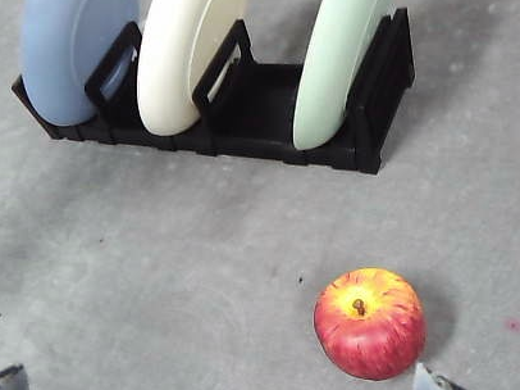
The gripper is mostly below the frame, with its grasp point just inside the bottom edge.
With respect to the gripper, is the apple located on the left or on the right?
Right.
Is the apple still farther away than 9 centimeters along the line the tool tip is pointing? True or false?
True.
